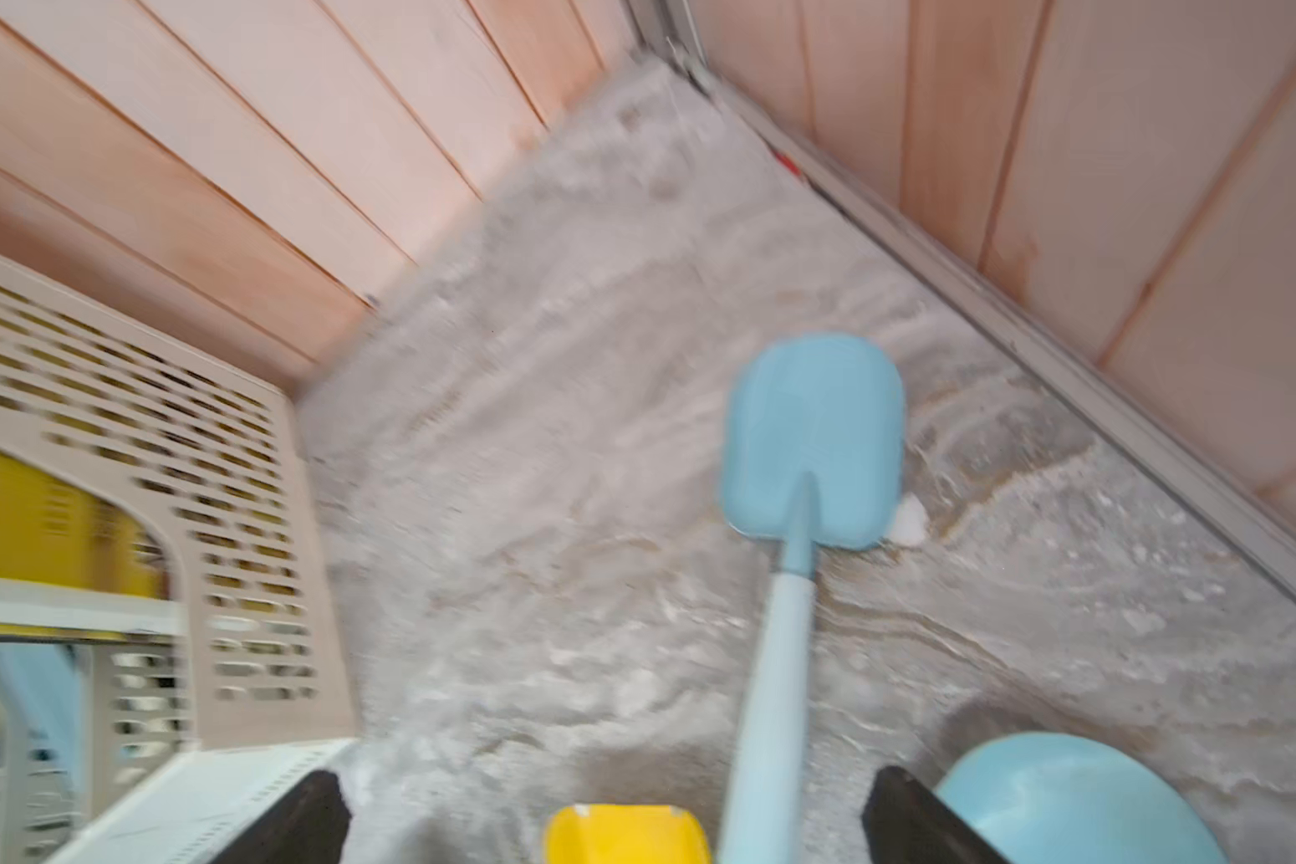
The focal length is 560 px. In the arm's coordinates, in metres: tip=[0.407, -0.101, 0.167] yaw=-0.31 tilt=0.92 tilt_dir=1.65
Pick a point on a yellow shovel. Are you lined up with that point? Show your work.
Yellow shovel: at (628, 855)
Going straight down, the gripper lands at: (783, 756)
Gap right in the image ~ -0.064 m
Gap up in the image ~ -0.036 m
Image right, in the arm's axes = (cos(yaw), sin(yaw)) = (cos(-0.31), sin(-0.31)) = (0.952, -0.305)
Image up, in the arm's axes = (-sin(yaw), cos(yaw)) = (0.305, 0.952)
Move = gap right * image right + gap up * image up = -0.064 * (0.952, -0.305) + (-0.036) * (0.305, 0.952) = (-0.072, -0.015) m
New position = tip + move = (0.407, -0.101) + (-0.072, -0.015) = (0.335, -0.116) m
Length of the move = sqrt((-0.072)**2 + (-0.015)**2) = 0.074 m
Lined up (within 0.02 m)? 0.074 >= 0.02, so no
